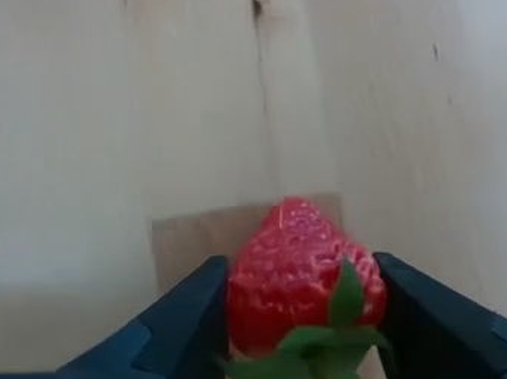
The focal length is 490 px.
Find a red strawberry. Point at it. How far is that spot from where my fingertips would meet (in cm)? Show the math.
Where the fingertips would meet: at (298, 278), depth ~ 11.0 cm
Red strawberry: at (283, 277), depth ~ 8.9 cm
Forward = object depth - fingertip depth = 8.9 - 11.0 = -2.1 cm
Right of the fingertips ~ -0.5 cm
Down from the fingertips ~ -0.4 cm
Distance = sqrt(forward**2 + right**2 + down**2) = sqrt((-2.1)**2 + (-0.5)**2 + (-0.4)**2) = 2.2 cm
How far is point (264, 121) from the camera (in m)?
0.12
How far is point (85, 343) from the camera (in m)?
0.11
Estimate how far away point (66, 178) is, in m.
0.11
